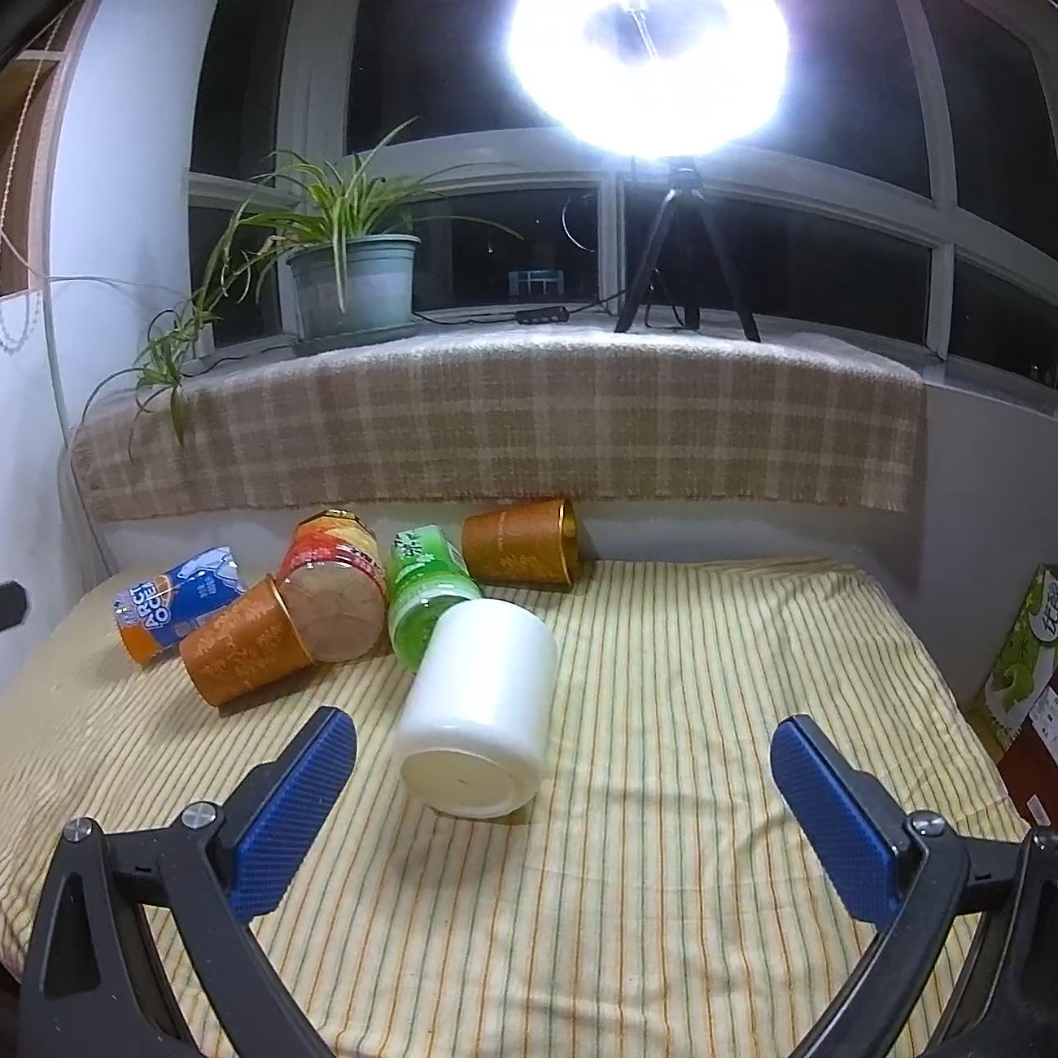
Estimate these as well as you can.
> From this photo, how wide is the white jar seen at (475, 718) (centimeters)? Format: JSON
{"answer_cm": 6.7}
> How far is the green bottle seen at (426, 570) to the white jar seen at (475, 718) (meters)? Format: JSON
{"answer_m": 0.137}
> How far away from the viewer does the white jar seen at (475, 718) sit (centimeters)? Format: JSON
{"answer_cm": 20.6}
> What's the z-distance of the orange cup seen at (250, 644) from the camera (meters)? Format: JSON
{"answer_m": 0.276}
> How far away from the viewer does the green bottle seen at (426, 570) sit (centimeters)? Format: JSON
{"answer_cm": 31.8}
